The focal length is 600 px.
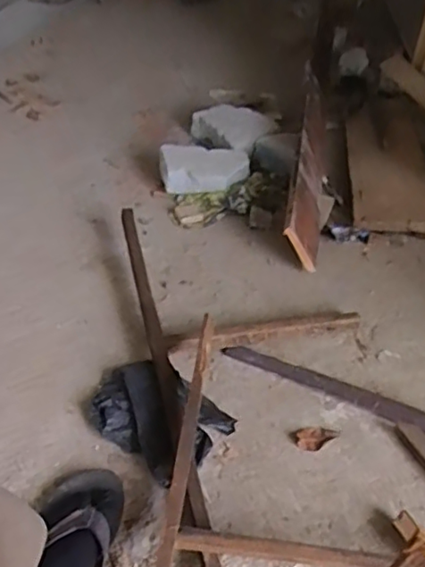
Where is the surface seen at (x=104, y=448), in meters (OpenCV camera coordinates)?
(-0.161, 0.248, 0.887)

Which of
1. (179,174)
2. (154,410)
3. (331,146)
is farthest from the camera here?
(331,146)

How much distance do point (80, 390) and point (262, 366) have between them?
30.8 centimetres

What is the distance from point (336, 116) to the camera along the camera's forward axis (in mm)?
1752

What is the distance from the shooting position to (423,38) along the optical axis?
75.00 inches

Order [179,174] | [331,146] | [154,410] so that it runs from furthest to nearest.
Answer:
[331,146] → [179,174] → [154,410]

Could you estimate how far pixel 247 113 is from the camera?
5.357ft

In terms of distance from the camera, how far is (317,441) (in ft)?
3.011

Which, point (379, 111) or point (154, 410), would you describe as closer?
point (154, 410)

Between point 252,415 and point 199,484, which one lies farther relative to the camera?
point 252,415

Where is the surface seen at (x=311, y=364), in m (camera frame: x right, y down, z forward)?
(0.173, 0.143, 1.049)

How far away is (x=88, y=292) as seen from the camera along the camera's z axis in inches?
45.13

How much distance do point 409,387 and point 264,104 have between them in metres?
1.120

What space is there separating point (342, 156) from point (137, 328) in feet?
2.756

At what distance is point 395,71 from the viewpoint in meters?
1.821

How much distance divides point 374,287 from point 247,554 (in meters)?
0.633

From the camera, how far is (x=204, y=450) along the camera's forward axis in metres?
0.891

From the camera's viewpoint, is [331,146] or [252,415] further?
[331,146]

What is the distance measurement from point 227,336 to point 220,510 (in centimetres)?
31.0

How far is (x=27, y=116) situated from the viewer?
1685 mm

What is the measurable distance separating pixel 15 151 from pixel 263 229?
25.15 inches

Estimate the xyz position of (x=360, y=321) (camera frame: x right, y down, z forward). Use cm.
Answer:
(27.2, 7.0, 110.7)

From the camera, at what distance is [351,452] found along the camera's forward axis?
2.965 ft
